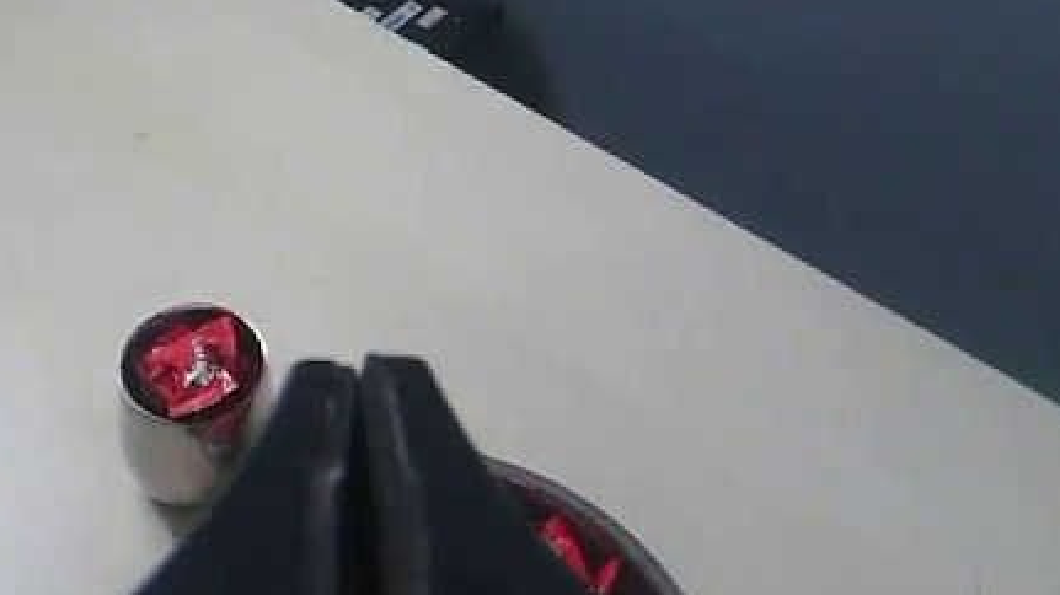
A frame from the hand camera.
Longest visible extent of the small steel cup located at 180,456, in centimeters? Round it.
9

